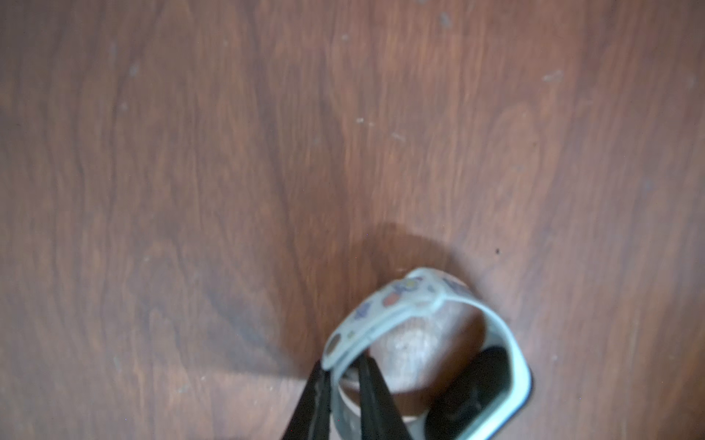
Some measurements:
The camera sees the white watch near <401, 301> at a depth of 78 mm.
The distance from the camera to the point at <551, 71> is 75 mm.
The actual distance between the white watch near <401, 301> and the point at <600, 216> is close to 75 mm.
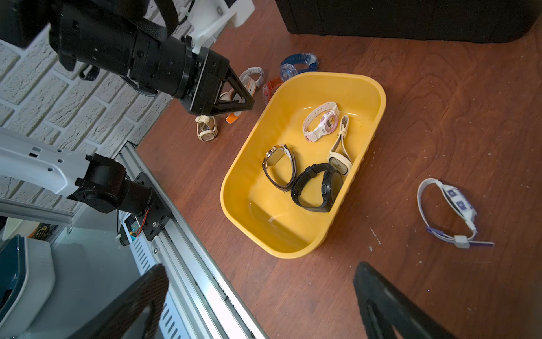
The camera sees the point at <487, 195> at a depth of 199 mm.
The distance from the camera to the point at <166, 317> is 313 mm.
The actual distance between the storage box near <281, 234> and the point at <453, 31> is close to 368 mm.
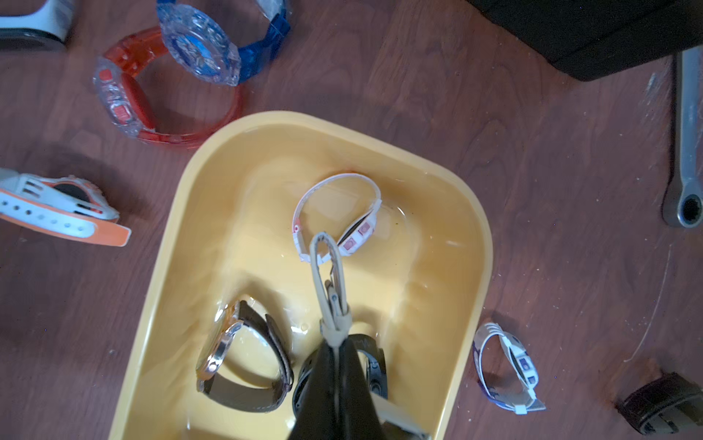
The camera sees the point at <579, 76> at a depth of 209 mm.
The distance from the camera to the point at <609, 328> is 247 mm.
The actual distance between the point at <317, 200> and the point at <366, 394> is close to 132 mm.
